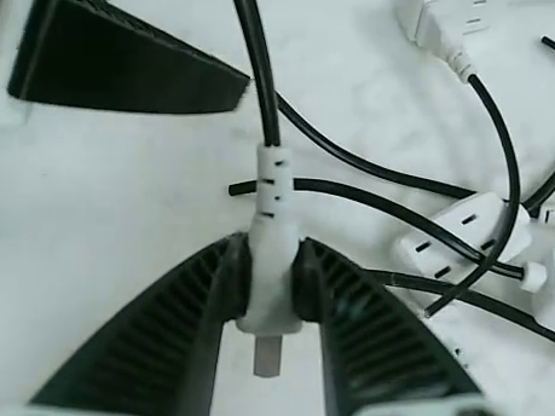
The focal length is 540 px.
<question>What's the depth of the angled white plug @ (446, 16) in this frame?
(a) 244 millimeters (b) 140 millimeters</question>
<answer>a</answer>
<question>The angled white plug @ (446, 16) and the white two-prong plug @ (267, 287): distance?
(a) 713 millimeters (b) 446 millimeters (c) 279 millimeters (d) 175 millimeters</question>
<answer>d</answer>
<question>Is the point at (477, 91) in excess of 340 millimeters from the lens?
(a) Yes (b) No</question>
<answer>b</answer>
